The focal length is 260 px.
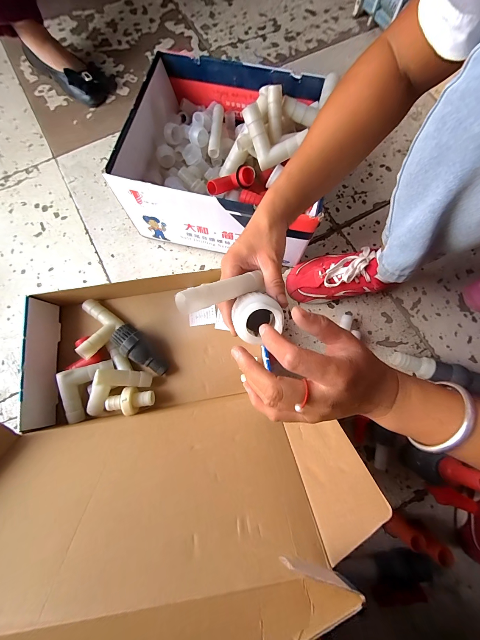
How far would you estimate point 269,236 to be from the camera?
11.17 inches

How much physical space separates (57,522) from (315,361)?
1.033 ft

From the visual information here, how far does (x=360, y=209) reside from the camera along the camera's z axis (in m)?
0.604

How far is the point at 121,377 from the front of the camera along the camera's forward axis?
45.4 centimetres

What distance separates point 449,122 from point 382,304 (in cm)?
40.1

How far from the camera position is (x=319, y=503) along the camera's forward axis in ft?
0.850

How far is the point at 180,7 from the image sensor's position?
0.766m

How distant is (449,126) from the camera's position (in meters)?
0.189

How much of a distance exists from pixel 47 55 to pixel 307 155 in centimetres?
78.8

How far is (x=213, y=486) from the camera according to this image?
0.943 feet

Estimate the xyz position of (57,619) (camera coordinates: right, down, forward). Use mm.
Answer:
(-141, 232, 201)

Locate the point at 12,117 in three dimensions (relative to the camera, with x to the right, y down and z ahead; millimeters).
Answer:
(-591, -527, 675)

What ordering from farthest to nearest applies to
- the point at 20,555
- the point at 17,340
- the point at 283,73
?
the point at 17,340
the point at 283,73
the point at 20,555

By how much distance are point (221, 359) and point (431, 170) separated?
0.396 meters

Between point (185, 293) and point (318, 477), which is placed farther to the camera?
point (318, 477)

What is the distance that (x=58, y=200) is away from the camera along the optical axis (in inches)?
23.86

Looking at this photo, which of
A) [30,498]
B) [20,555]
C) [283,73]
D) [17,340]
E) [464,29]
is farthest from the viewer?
[17,340]

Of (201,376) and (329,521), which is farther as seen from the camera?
(201,376)

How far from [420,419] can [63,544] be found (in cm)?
35.2

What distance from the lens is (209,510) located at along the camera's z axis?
0.865 feet

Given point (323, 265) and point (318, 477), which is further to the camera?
point (323, 265)

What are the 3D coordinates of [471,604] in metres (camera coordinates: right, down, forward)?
(0.383, 0.471, 0.429)

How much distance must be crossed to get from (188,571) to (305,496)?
0.414ft
